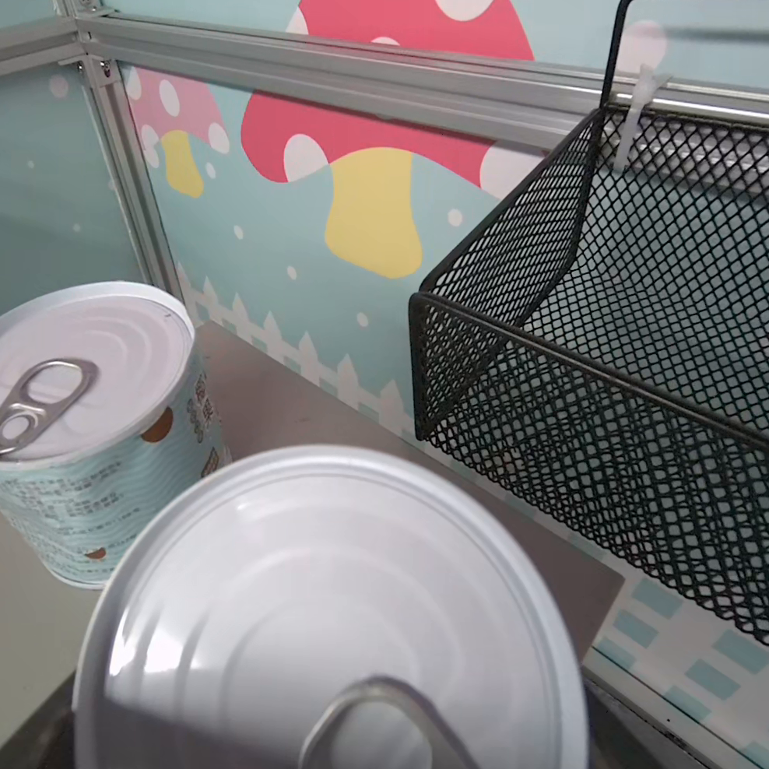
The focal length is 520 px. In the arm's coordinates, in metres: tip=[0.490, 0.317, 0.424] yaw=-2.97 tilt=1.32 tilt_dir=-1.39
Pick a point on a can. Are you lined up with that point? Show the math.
Can: at (72, 409)
Where the gripper would land if it went straight down: (316, 695)
Error right in the image ≈ -0.067 m
Error up in the image ≈ 0.069 m
Image right, in the arm's axes = (cos(yaw), sin(yaw)) = (cos(-2.97), sin(-2.97)) = (-0.985, -0.171)
Image up, in the arm's axes = (-sin(yaw), cos(yaw)) = (0.171, -0.985)
Move = error right × image right + error up × image up = -0.067 × (-0.985, -0.171) + 0.069 × (0.171, -0.985) = (0.078, -0.057) m
New position = tip + move = (0.490, 0.317) + (0.078, -0.057) = (0.568, 0.260) m
Distance to move = √(0.078² + (-0.057)²) = 0.097 m
Lined up (within 0.02 m)? 0.097 ≥ 0.02, so no
